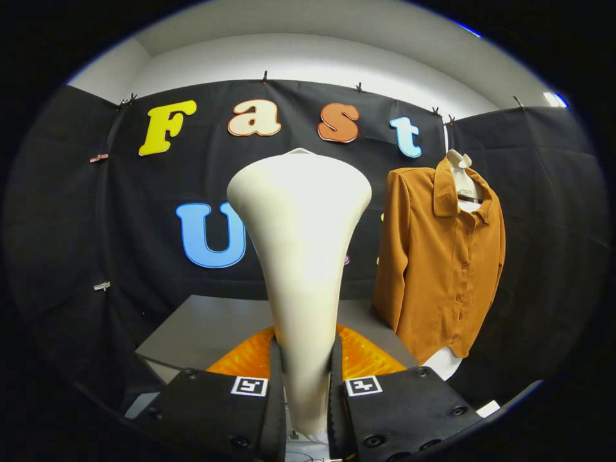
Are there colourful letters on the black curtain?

Yes, there are.

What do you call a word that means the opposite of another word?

An antonym

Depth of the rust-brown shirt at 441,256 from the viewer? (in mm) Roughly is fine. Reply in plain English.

Close to 398mm.

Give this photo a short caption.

Gripper holding a cream object before a black curtain

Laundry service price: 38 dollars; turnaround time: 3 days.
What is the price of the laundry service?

The laundry service costs 38 dollars.

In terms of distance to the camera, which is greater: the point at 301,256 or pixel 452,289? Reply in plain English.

Pixel 452,289, it's more distant.

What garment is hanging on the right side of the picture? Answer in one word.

Shirt

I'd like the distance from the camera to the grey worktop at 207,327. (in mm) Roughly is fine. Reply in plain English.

Looks like 390mm.

